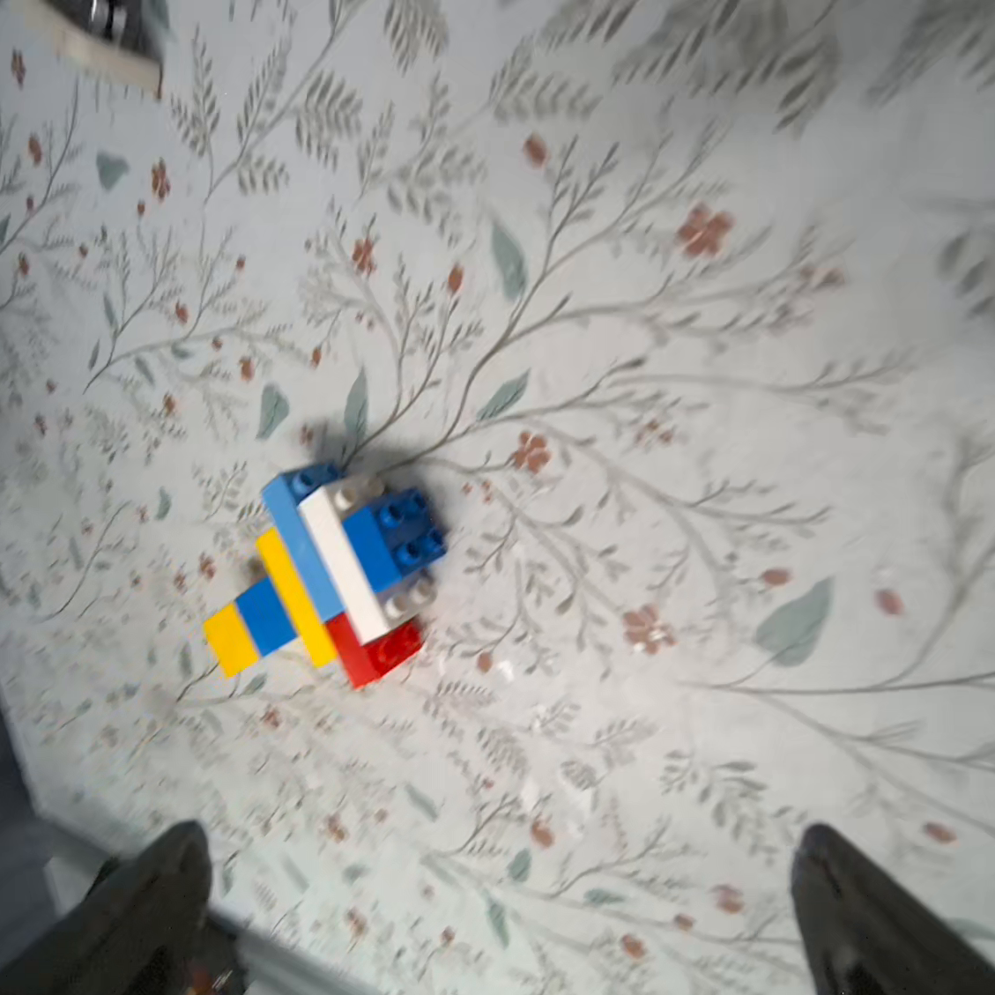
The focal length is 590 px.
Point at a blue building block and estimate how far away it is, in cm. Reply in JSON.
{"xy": [394, 538], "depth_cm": 24.5}
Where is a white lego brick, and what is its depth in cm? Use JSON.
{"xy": [376, 614], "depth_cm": 24.6}
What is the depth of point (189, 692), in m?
0.42
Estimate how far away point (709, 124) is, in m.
0.17
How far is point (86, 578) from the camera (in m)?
0.46
